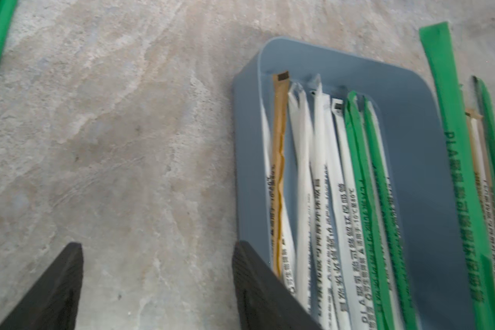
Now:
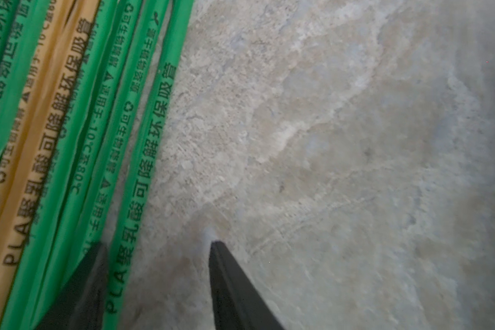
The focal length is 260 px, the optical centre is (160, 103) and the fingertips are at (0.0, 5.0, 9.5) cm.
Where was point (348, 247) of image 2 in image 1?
[125, 191]
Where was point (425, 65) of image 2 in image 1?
[176, 71]
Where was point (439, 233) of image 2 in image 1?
[186, 174]
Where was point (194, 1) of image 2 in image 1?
[7, 37]
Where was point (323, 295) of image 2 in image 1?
[107, 226]
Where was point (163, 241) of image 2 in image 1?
out of view
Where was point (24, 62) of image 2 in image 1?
out of view
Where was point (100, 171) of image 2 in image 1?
out of view
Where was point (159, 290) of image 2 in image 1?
out of view
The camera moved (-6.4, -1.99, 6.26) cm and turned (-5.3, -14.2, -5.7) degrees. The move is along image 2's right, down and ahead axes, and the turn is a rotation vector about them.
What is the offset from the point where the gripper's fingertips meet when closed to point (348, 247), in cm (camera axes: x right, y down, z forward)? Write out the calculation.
Same point in image 1: (125, 191)
Lens distortion: small
Without the rotation = (125, 191) rotated by (5.3, 14.2, 5.7) degrees = (183, 164)
Disparity in x = 183 − 348 = -165 px
Pixels from centre = 183 − 160 = 23 px
Depth = (focal length × move right − pixels from centre × move ahead) ÷ disparity = (260 × (-6.4) − 23 × 6.26) ÷ (-165) = (-1664 − 143.98) ÷ (-165) = -1807.98 ÷ (-165) = 11.0 cm
Right of the camera ≈ 8.0 cm
Down from the camera ≈ 5.7 cm
From the fingertips = (right, down, depth) − fingertips = (8.0, 5.7, 11.0) − (0.0, 5.0, 9.5) = (8.0, 0.7, 1.5) cm
Between the fingers? no
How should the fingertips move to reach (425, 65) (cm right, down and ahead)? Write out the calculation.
Same point in image 1: (176, 71)
Lens distortion: small
Without the rotation = (176, 71) rotated by (5.3, 14.2, 5.7) degrees = (248, 49)
Disparity in x = 248 − 425 = -177 px
Pixels from centre = 248 − 160 = 88 px
Depth = (focal length × move right − pixels from centre × move ahead) ÷ disparity = (260 × (-6.4) − 88 × 6.26) ÷ (-177) = (-1664 − 550.88) ÷ (-177) = -2214.88 ÷ (-177) = 12.5 cm
Right of the camera = (x − centre x) × depth ÷ focal length = (425 − 160) × 12.5 ÷ 260 = 12.7 cm
Down from the camera = (y − centre y) × depth ÷ focal length = (65 − 103) × 12.5 ÷ 260 = -1.8 cm
From the fingertips = (right, down, depth) − fingertips = (12.7, -1.8, 12.5) − (0.0, 5.0, 9.5) = (12.7, -6.8, 3.0) cm
Between the fingers? no
